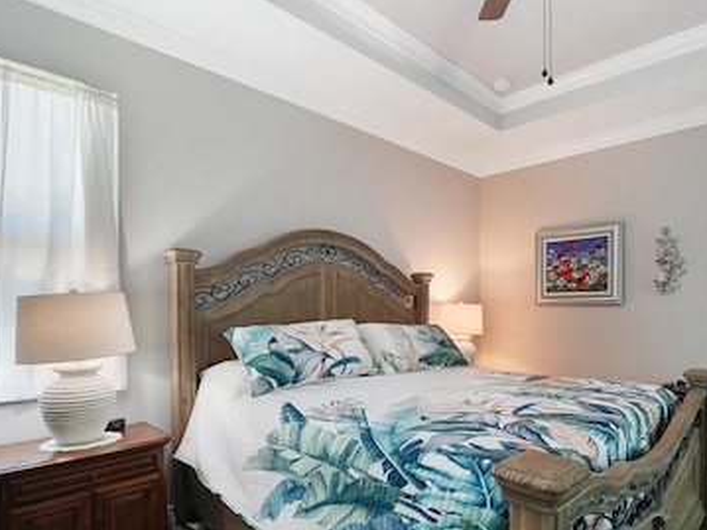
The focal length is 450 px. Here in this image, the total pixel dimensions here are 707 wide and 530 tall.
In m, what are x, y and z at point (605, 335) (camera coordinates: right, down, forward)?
(2.16, 0.60, 3.48)

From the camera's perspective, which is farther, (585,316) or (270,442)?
(585,316)

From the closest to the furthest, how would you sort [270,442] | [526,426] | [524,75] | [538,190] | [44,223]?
[526,426] < [270,442] < [44,223] < [524,75] < [538,190]

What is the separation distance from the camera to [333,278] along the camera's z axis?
3.30m

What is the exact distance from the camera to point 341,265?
3377mm

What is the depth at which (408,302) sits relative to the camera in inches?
150

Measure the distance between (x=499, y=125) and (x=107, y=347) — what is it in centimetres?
319

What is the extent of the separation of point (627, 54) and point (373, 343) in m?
2.57

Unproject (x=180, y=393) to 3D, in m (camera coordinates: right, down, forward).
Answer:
(-0.88, 0.71, 2.56)

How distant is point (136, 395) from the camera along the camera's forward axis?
8.41 feet

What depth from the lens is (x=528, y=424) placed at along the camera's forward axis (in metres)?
1.38

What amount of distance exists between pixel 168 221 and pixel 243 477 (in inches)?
59.5

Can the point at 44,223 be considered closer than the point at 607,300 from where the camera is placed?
Yes

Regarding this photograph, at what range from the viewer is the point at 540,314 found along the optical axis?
13.1 feet

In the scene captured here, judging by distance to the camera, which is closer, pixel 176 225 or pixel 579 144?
pixel 176 225

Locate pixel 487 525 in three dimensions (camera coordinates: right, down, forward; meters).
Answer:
(0.33, 0.63, 0.99)

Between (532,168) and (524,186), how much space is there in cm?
17

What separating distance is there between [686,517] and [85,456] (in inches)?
103

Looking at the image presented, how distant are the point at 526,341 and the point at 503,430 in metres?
2.97

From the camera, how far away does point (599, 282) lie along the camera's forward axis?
3.55 m

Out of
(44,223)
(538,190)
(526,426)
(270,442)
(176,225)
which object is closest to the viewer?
(526,426)

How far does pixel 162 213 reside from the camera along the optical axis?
2.78 m

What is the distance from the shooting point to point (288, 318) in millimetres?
3065
